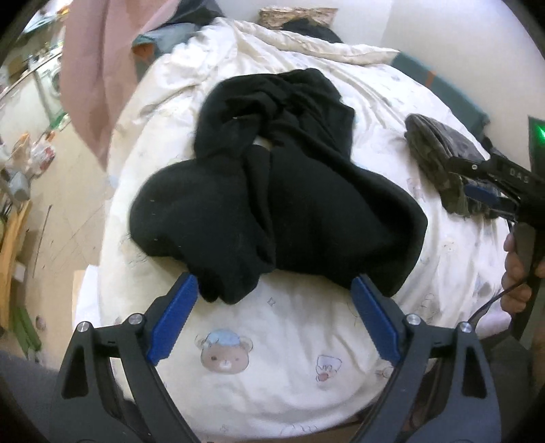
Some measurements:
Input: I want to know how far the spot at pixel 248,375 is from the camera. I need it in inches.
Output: Around 6.6 inches
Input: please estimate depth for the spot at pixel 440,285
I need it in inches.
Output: Around 8.8 inches
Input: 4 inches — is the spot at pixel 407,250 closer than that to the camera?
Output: No
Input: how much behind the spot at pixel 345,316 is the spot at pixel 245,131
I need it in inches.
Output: Around 4.8 inches
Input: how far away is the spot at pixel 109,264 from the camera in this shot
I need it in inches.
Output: Around 8.0 inches
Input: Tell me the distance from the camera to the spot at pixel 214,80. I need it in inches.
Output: Around 19.3 inches
